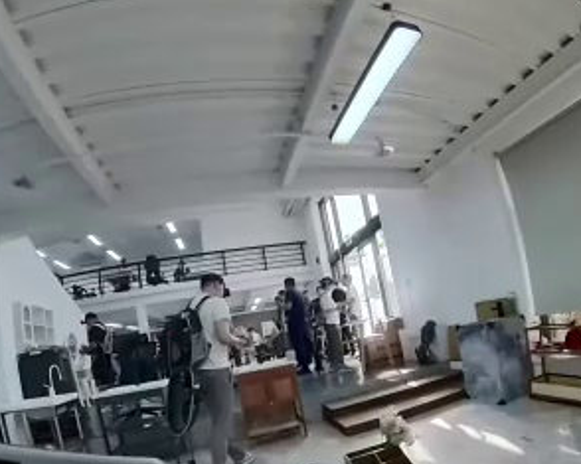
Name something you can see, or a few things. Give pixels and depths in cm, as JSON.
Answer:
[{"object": "box", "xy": [382, 463], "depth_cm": 73.5}]

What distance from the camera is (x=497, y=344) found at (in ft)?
6.97

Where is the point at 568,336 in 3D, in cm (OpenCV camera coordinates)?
(244.7, 75.3, 187.3)

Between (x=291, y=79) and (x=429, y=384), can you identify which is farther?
(x=429, y=384)

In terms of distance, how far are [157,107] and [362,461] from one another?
2.56m

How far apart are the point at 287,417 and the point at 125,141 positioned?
9.532ft

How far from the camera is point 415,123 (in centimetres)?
288.5

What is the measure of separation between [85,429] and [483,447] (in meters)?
3.79

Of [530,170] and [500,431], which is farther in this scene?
[530,170]

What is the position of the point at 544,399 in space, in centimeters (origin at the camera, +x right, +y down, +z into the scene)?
(217.5, 127.8, 171.9)

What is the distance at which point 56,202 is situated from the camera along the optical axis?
2.89m

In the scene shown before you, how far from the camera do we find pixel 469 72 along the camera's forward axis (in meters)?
2.23

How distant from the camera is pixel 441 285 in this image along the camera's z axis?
138.28 inches

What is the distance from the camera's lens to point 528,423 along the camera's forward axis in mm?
1451

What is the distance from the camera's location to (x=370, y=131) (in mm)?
2952

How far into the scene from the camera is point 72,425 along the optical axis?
91.39 inches

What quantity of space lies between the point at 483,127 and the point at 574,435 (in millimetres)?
2840

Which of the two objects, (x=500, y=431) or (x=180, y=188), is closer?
(x=500, y=431)
